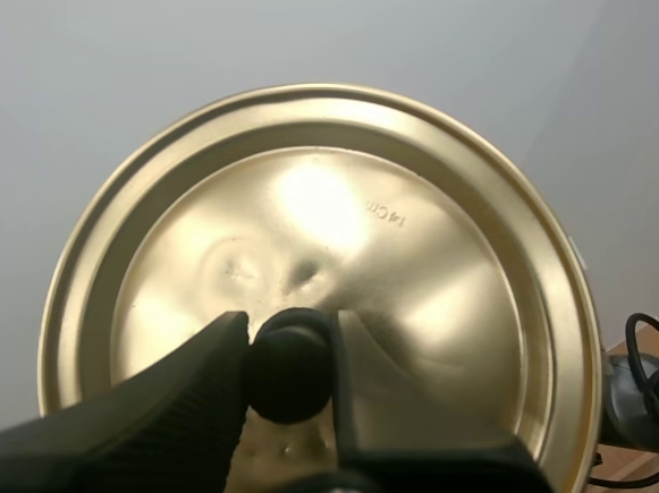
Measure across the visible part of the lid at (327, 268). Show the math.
Real size ~ 16.0 cm
Endpoints: (74, 230), (592, 309)
Size in the image = sqrt((592 - 74)**2 + (309 - 230)**2) = 524 px
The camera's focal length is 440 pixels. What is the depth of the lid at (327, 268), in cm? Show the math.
Distance = focal length * real size / size in the image = 440 * 16.0 / 524 = 13.4 cm
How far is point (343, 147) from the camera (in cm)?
14.6
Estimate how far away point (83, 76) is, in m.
0.394
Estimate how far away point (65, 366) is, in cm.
14.1
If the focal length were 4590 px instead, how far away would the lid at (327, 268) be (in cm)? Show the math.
Distance = focal length * real size / size in the image = 4590 * 16.0 / 524 = 140.2 cm
